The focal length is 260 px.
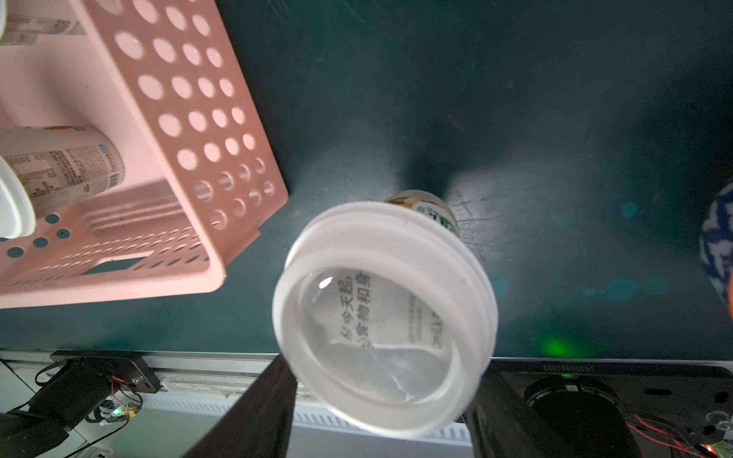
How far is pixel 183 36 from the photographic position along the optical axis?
119 millimetres

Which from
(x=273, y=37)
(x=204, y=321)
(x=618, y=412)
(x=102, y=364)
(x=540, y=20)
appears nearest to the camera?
(x=540, y=20)

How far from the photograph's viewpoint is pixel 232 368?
31.3 centimetres

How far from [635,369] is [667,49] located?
19.2cm

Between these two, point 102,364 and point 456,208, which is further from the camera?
point 102,364

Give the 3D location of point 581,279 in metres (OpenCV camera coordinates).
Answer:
(0.135, 0.034, 0.167)

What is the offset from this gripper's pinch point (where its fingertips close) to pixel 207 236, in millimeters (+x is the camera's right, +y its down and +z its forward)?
(-77, -45, 22)

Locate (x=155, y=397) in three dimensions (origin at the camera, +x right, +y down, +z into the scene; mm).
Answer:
(-337, 250, 396)

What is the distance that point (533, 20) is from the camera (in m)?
0.12

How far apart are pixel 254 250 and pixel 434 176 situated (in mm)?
165

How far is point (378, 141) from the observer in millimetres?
163

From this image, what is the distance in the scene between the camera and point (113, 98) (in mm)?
198

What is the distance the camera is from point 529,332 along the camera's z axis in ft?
0.63

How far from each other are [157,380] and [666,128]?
0.58 m

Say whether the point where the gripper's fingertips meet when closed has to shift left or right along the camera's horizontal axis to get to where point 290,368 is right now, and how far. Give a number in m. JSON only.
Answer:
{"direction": "left", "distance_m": 0.029}

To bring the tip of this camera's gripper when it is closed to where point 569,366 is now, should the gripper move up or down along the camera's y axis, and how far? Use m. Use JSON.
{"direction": "down", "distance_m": 0.051}

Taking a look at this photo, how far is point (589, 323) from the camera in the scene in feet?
0.59

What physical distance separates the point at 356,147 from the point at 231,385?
0.33 m

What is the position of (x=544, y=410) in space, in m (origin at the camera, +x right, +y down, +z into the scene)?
(0.129, 0.133, 0.196)

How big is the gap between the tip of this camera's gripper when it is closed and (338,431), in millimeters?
284

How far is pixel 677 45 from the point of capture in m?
0.12

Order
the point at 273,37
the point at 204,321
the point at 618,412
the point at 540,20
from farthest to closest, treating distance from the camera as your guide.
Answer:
the point at 204,321
the point at 618,412
the point at 273,37
the point at 540,20

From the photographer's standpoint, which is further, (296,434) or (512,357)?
(296,434)

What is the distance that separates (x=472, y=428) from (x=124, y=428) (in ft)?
2.34

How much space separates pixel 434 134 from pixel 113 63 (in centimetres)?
14.4

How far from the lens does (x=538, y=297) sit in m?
0.18

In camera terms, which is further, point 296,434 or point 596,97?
point 296,434
